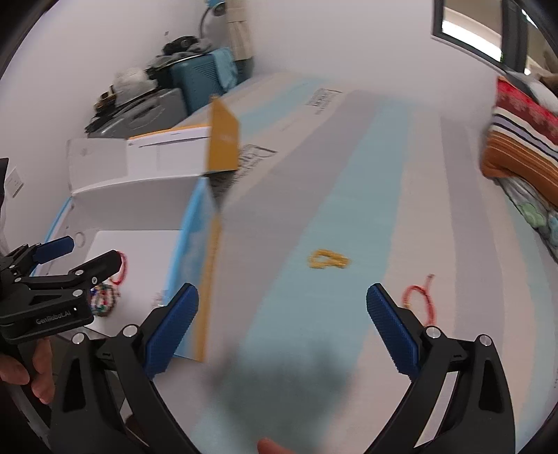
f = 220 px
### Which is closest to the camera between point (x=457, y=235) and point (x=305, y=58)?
Point (x=457, y=235).

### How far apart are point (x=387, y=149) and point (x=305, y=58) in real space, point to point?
75.4 cm.

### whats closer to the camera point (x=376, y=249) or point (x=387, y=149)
Point (x=376, y=249).

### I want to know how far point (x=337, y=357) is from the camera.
23.1 cm.

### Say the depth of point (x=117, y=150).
41.9 cm.

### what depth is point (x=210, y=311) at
27.5 cm.

